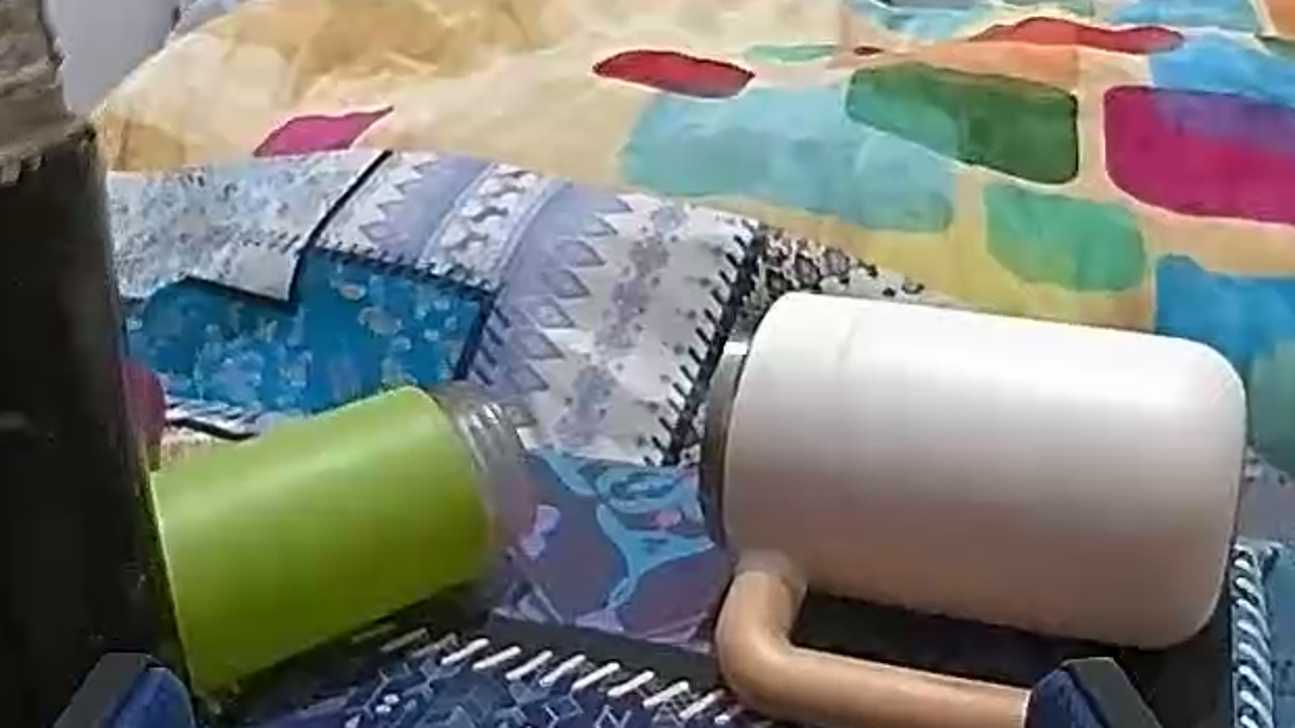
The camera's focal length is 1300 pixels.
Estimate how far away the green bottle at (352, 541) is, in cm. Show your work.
Actual size ≈ 6.0 cm
Edge pixels: (316, 417), (376, 623)
Size in pixels = sqrt((376 - 316)^2 + (623 - 417)^2) = 215 px
Depth = focal length * actual size / size in pixels = 1300 * 6.0 / 215 = 36.3 cm
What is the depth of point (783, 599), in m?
0.33
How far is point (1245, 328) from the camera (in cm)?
60.0
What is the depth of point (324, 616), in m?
0.34
